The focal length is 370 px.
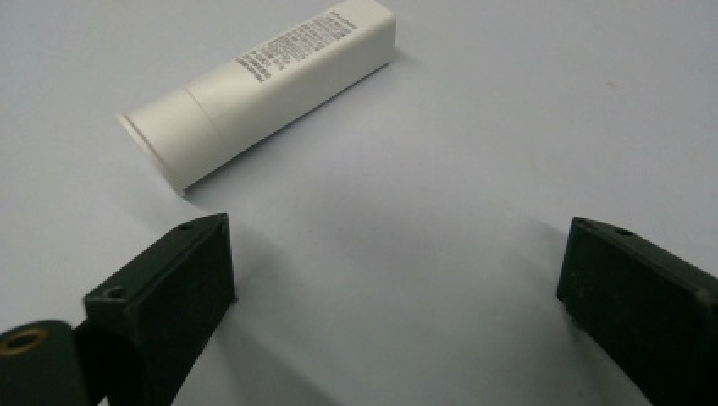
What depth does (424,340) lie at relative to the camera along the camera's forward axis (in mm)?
93

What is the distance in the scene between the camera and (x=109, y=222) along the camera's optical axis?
0.353 feet

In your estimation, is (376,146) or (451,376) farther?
(376,146)

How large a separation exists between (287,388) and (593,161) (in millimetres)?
114

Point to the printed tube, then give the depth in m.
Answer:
(263, 87), 0.104 m

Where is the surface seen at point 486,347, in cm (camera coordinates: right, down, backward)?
(3.2, 3.7, -9.2)

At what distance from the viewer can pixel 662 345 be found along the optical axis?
5.9cm

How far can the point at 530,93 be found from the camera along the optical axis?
13.2 centimetres

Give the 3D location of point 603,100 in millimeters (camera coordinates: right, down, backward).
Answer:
(88, -37, -131)

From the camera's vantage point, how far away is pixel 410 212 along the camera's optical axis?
0.110 meters

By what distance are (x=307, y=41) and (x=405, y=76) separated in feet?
0.132

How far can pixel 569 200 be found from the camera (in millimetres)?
112

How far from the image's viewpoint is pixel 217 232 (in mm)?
76

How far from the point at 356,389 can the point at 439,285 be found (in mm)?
34

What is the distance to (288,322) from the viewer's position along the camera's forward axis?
95mm

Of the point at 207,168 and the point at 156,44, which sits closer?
the point at 207,168

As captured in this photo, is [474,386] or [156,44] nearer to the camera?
[474,386]

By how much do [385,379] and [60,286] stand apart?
0.090 meters
